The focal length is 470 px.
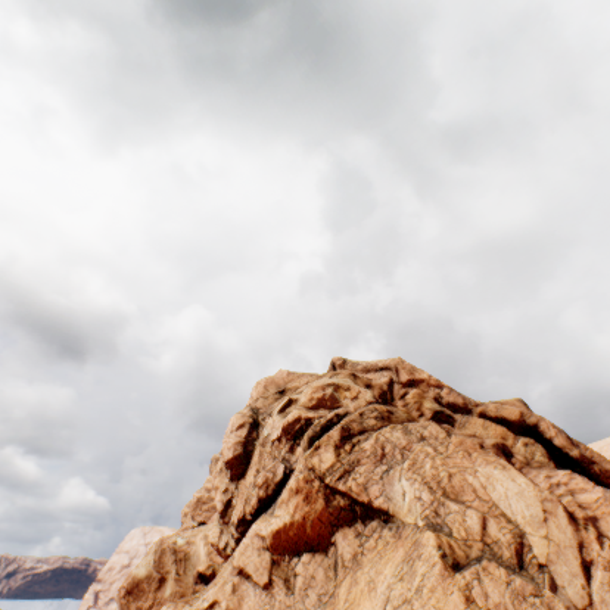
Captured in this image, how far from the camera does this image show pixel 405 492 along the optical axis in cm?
2512

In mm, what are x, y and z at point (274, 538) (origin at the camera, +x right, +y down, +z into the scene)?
(-1541, 12278, 24429)

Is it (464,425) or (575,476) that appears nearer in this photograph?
(575,476)

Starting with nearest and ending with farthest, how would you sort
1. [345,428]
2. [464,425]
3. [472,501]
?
[472,501]
[345,428]
[464,425]

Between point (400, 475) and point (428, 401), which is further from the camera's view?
point (428, 401)

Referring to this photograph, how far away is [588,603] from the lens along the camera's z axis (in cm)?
2174

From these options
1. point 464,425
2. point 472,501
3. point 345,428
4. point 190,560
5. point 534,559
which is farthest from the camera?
point 190,560

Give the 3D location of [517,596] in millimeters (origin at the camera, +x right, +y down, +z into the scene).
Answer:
(9117, 12824, 20683)

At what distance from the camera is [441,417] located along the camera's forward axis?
33.4 metres

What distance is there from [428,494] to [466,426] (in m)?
10.0

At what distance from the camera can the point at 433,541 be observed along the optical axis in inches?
874

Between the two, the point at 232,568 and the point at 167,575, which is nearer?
the point at 232,568

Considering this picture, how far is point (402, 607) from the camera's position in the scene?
20.1 metres

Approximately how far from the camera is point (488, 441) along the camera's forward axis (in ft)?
104

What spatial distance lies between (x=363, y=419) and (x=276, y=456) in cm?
578

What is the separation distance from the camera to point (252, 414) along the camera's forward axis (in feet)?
103

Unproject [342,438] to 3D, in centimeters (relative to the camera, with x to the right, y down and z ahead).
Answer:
(218, 827, 2783)

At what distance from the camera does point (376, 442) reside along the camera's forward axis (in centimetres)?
2744

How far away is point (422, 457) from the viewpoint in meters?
26.8

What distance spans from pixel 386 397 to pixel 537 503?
11.6 m

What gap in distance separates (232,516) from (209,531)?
9303 mm

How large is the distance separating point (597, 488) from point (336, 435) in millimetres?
16010

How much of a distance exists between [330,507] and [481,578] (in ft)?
25.0
